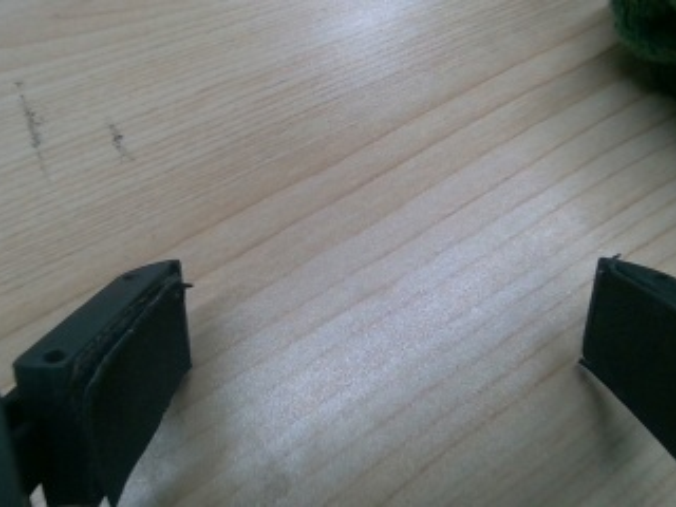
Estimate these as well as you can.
**Question:** How far into the scene is the surface at (655, 104), counting from the camera in inches? Return JSON.
**Answer:** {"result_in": 5.3}

**Question:** How far into the scene is the surface at (402, 330), counting from the camera in inches? Return JSON.
**Answer:** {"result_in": 4.1}

**Question:** How far into the scene is the surface at (565, 461), counting from the camera in inches? Return JSON.
**Answer:** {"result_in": 3.6}

**Question:** How far into the scene is the surface at (368, 326), counting from the camera in inches? Return JSON.
**Answer:** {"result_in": 4.2}

**Question:** How far into the scene is the surface at (167, 453), counting from the camera in inches? Return JSON.
**Answer:** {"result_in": 3.7}

**Question:** How far into the scene is the surface at (72, 239), counting from the camera in inches? Return JSON.
**Answer:** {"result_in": 4.6}

**Question:** Depth to the surface at (178, 227), please. Use inches. Return JSON.
**Answer:** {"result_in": 4.6}

**Question:** How far is it from the surface at (402, 330) over to the surface at (167, 453) in inches? Return JSON.
**Answer:** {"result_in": 2.2}

